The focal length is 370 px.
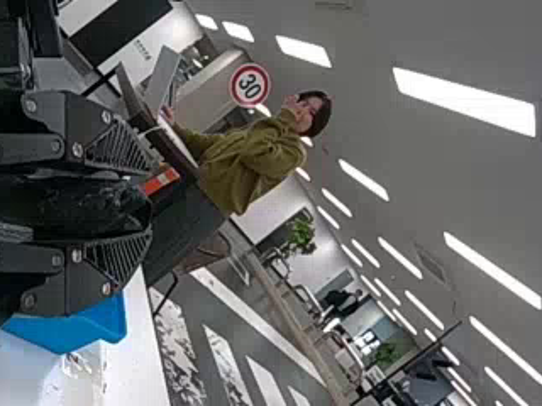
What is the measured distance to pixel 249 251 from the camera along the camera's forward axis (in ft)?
23.431

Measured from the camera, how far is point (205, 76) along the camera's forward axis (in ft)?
19.500

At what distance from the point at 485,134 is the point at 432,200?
5.122 feet

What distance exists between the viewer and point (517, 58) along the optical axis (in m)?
2.190

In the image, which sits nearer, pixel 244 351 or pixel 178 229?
pixel 178 229

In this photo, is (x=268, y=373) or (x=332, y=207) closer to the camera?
(x=268, y=373)

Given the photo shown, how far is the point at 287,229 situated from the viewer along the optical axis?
23.955 feet

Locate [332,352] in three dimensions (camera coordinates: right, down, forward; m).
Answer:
(1.160, 2.830, 6.943)

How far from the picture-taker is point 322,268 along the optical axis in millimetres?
7420

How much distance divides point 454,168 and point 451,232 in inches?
48.52

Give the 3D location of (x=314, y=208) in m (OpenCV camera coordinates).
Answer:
(0.868, 0.120, 7.481)

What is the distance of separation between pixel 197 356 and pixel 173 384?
21.46 inches

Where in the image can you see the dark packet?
(63, 203)

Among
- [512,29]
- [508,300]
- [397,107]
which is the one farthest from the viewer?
[508,300]

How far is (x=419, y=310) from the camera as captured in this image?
283.38 inches

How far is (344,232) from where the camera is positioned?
746.7cm

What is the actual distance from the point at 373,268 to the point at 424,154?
394.0cm

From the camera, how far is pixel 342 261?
748.2 centimetres
